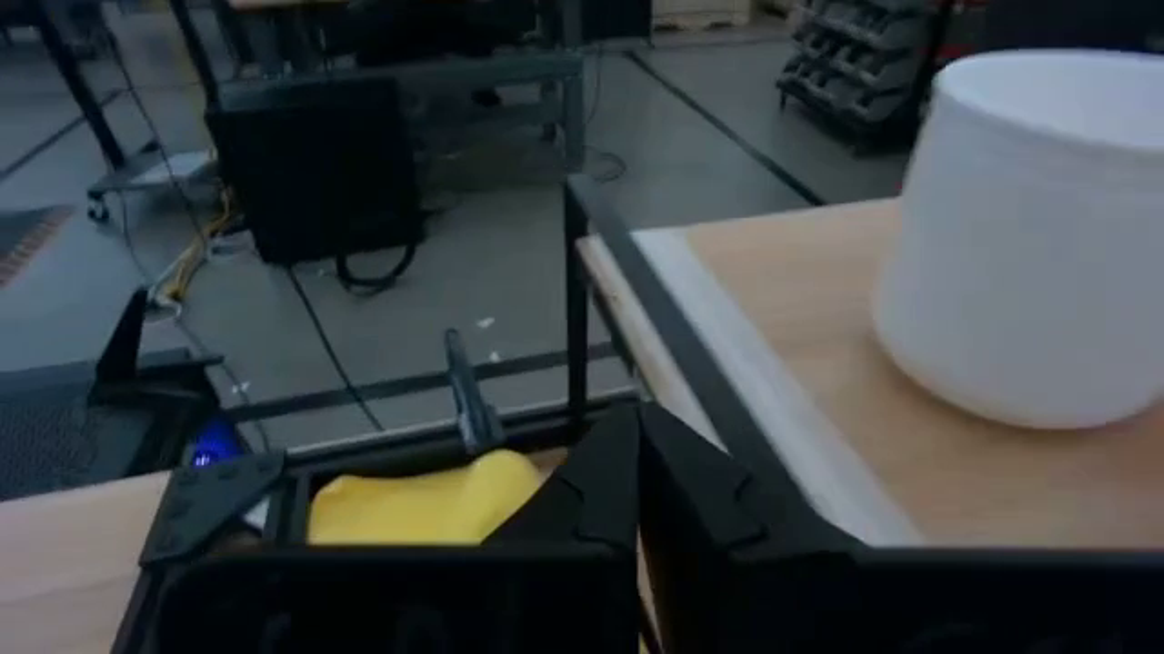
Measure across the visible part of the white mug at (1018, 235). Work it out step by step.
Actual size: about 12.1 cm
Opposite edges: (1018, 51), (1018, 424)
Apparent size = 424 - 51 = 373 px
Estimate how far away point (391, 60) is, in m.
2.659
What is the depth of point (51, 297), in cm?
204.9
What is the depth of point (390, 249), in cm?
229.2
